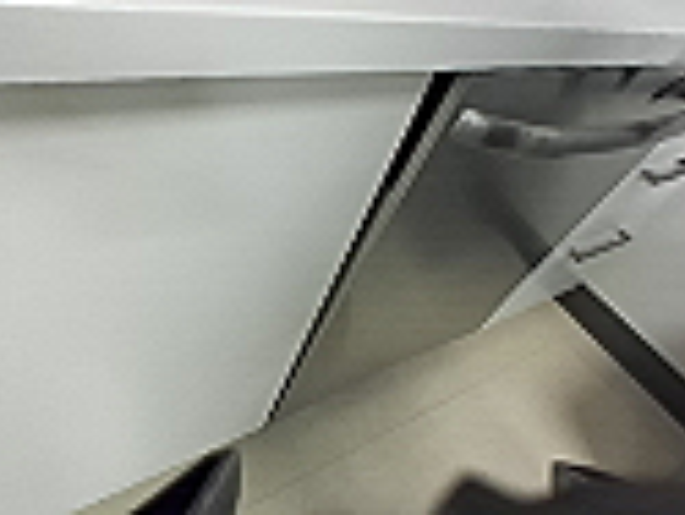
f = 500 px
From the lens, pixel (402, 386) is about 1.237 meters away.
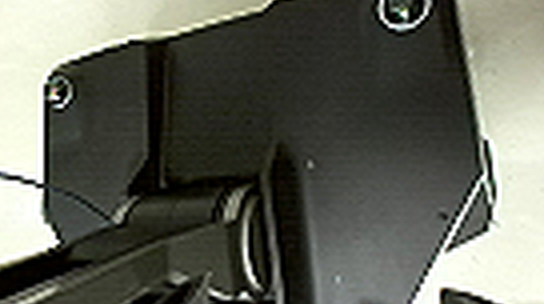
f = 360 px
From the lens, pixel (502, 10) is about 0.596 meters away.
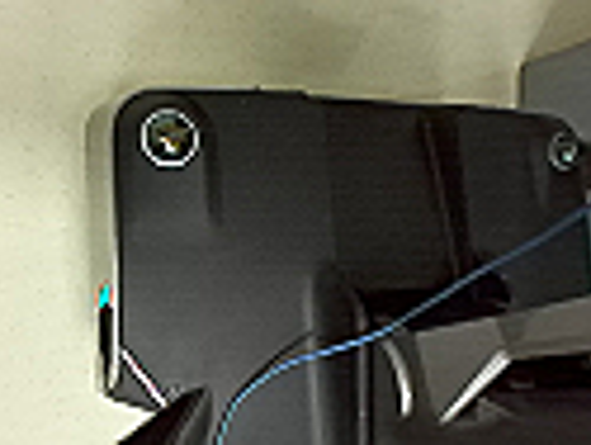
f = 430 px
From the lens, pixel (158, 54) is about 0.671 meters away.
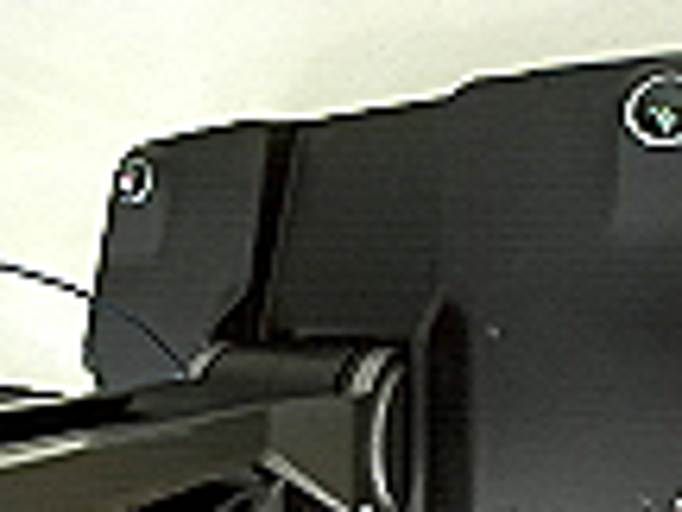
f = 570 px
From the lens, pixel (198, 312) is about 0.581 meters away.
